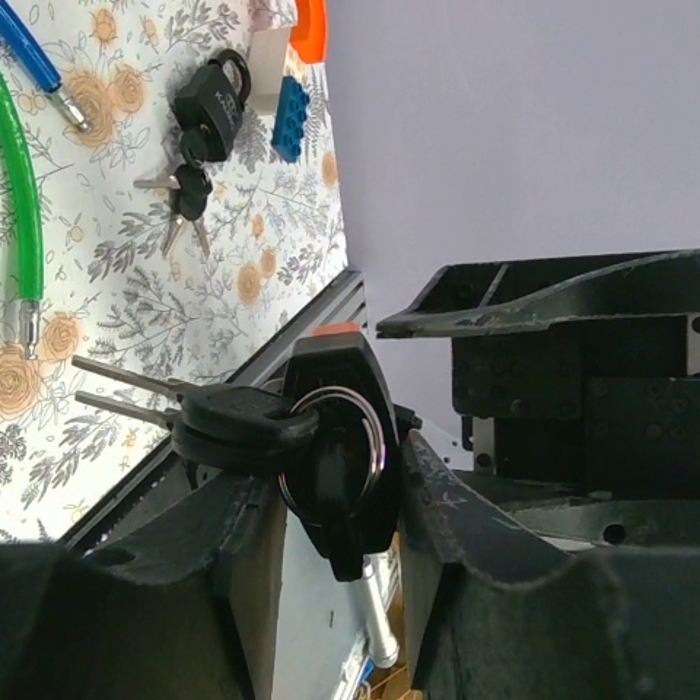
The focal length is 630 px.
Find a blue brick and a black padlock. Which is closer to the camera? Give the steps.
Blue brick: pixel (290, 127), depth: about 52.5 cm
Black padlock: pixel (212, 95), depth: about 46.2 cm
Compare the depths: 46.2 < 52.5
Closer to the camera: black padlock
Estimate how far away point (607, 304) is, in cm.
20.2
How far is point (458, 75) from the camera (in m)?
0.677
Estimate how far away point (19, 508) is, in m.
0.359
